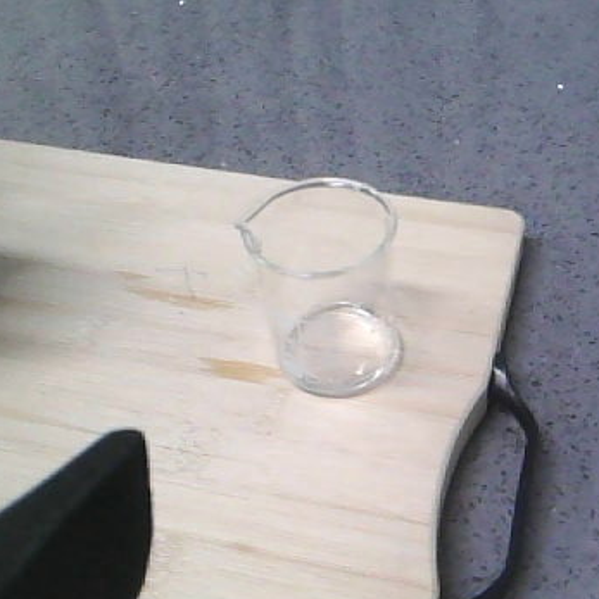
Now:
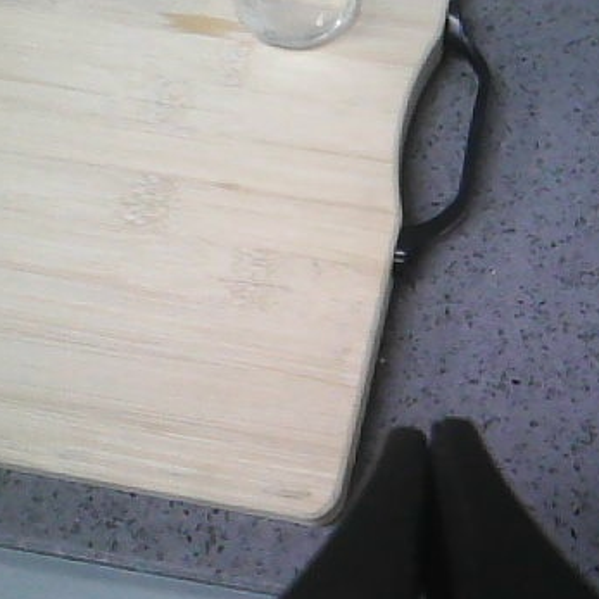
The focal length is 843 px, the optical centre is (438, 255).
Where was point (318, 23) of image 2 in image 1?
[359, 371]
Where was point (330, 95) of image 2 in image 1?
[366, 447]
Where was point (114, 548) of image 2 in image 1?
out of view
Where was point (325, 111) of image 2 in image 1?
[359, 464]
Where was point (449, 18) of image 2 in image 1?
[495, 370]
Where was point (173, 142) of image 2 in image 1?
[189, 494]
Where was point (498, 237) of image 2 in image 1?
out of view
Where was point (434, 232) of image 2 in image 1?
out of view
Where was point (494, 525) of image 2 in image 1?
on the gripper
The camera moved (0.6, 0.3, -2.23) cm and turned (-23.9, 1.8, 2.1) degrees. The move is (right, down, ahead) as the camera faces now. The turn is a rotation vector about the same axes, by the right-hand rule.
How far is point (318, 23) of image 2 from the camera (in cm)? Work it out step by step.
Match in image 1: (359, 371)
Lens distortion: small
Corrected for the turn = (359, 371) rotated by (23.9, -1.8, -2.1) degrees = (327, 16)
Disparity in x = 327 - 318 = 9 px, too small to triangulate
Depth ~ 31.4 cm
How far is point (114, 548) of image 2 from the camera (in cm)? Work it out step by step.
Match in image 1: out of view, so can't triangulate
Depth ~ 25.0 cm
